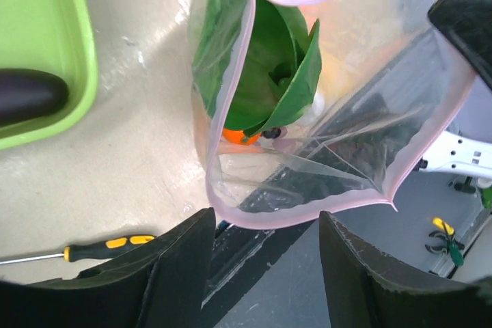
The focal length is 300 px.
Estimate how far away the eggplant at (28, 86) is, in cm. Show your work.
True span: about 4.7 cm
Edges: (28, 69), (28, 119)
Span in the image = 119 - 69 = 50 px
Distance = focal length * true span / span in the image = 300 * 4.7 / 50 = 28.2 cm
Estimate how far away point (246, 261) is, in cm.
46.7
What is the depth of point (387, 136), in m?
0.198
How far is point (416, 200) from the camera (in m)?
0.673
